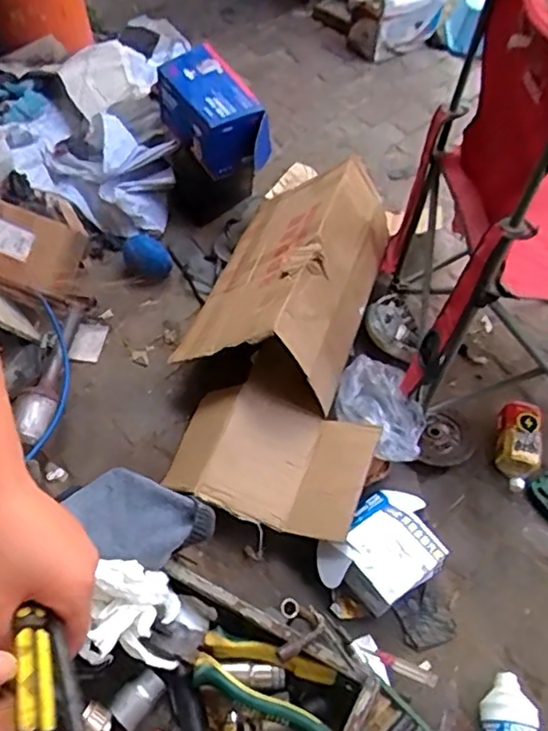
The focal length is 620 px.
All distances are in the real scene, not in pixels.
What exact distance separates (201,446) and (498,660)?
2.450 ft

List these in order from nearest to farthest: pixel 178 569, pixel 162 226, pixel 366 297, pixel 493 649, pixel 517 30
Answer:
pixel 178 569 → pixel 517 30 → pixel 493 649 → pixel 366 297 → pixel 162 226

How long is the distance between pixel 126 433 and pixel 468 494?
805 millimetres

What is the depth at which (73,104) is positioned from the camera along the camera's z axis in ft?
6.275

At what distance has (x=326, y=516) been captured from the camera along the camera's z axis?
124.5 cm

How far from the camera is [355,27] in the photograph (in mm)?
2378

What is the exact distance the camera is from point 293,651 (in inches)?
20.33

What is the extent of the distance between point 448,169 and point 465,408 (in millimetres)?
552

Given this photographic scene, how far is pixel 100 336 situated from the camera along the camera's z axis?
63.77 inches

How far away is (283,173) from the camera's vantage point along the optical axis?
6.862ft

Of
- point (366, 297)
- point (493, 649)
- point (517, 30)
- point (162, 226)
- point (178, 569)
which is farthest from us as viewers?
point (162, 226)

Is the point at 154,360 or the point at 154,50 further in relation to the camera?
the point at 154,50

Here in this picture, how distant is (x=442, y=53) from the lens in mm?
2511

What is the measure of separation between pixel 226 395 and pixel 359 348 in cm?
38.2

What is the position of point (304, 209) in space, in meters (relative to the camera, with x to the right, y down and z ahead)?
(0.072, -0.382, 1.579)

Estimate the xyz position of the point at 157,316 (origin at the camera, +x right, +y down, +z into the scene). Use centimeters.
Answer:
(-32.5, -13.4, 171.6)

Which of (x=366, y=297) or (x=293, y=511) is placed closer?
(x=293, y=511)

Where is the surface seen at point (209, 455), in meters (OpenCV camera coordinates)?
(-0.145, 0.201, 1.363)

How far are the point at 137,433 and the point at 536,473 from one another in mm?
923

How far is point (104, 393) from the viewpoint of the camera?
1.523 metres

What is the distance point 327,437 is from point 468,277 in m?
0.433

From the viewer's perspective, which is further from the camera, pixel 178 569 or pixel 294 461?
pixel 294 461

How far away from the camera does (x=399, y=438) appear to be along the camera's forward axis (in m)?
1.405
